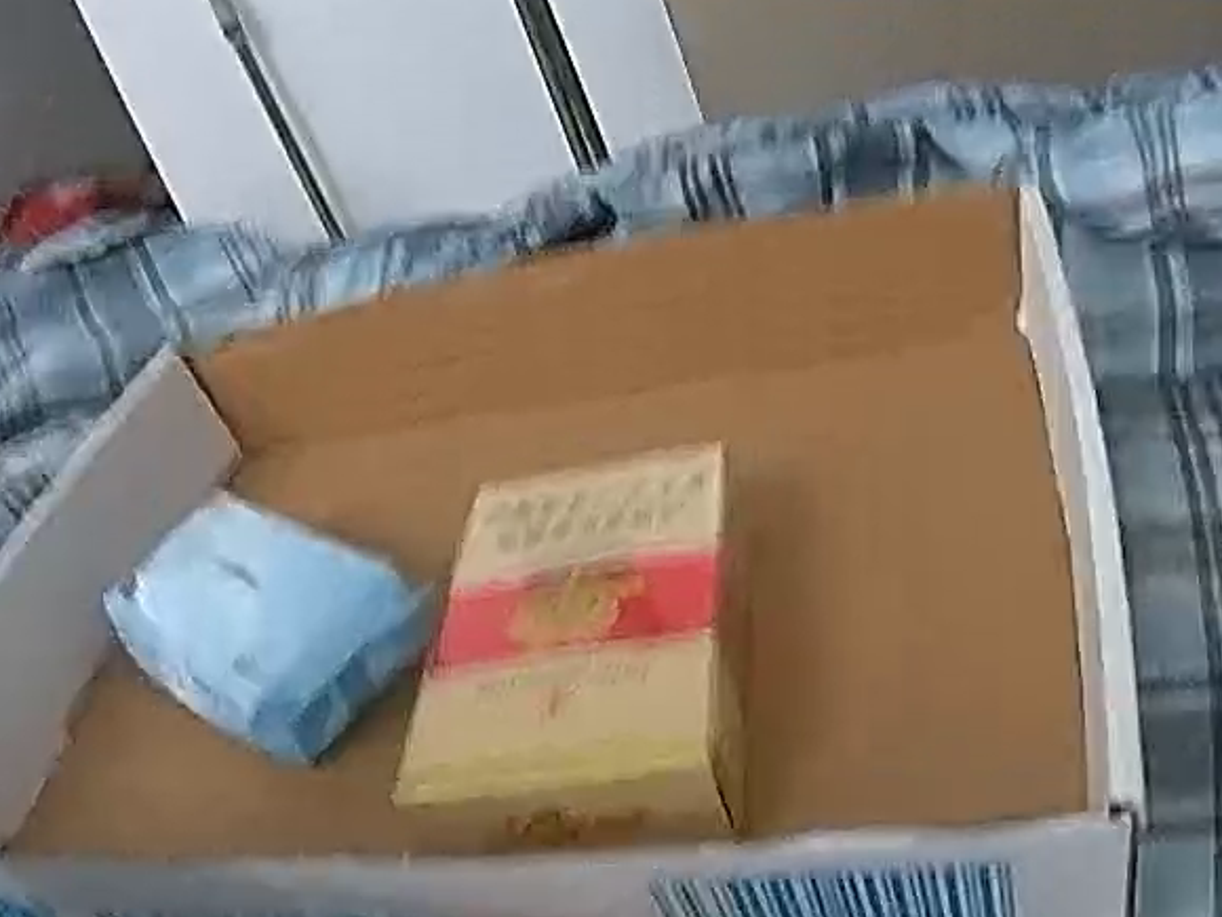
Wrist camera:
[request] In the picture, does the path from the blue tissue pack to the cardboard box at (881, 367) go down or up? Answer in JSON.
[reply] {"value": "up"}
[request] What horizontal direction, left or right, takes the cardboard box at (881, 367) to the blue tissue pack in this picture? Answer in JSON.
[reply] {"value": "left"}
[request] width of the blue tissue pack less than 3 centimeters? Answer in JSON.
[reply] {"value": false}
